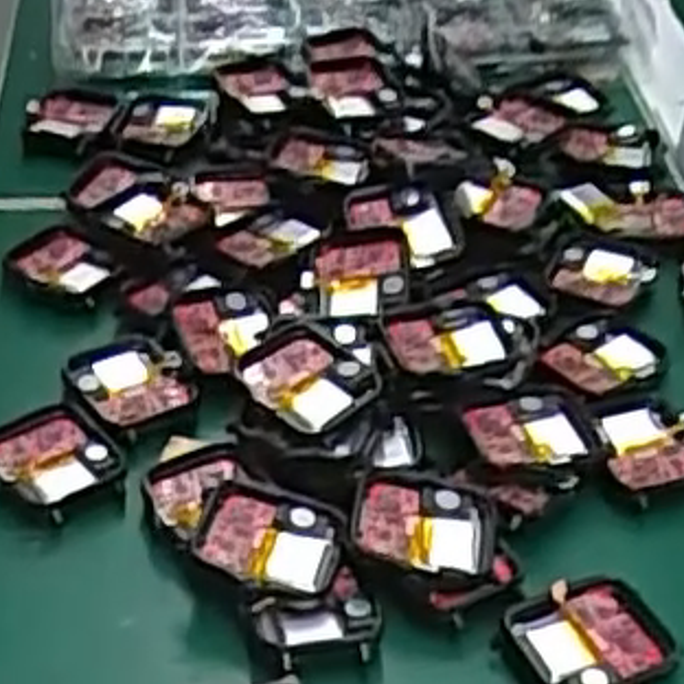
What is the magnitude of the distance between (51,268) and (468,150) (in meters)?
0.179

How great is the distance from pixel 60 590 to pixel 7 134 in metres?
0.253

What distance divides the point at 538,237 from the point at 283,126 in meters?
0.116

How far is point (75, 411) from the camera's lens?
448 millimetres

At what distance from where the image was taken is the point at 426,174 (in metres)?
0.536

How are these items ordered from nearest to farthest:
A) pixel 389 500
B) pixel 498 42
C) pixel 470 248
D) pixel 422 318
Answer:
pixel 389 500
pixel 422 318
pixel 470 248
pixel 498 42

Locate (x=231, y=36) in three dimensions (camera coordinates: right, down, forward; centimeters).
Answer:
(-5.2, -14.2, 64.6)

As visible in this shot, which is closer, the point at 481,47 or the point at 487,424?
the point at 487,424

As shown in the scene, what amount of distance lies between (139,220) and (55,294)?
0.048 metres

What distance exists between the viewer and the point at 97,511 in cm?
42.4

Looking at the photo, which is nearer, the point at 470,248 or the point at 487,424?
the point at 487,424

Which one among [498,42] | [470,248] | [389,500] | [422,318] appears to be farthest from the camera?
[498,42]

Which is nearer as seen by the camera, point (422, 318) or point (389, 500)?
point (389, 500)

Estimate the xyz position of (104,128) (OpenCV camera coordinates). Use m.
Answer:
(-0.104, -0.093, 0.594)

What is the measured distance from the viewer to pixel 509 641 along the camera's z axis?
389 mm

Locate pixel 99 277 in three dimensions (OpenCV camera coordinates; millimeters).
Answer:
(-91, -24, 510)

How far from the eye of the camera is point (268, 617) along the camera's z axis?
0.380m

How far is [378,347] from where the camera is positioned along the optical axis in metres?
0.466

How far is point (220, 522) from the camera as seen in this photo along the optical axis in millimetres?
397

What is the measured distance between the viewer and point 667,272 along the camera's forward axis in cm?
52.5

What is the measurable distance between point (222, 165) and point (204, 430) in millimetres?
156

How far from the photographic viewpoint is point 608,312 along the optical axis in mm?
509
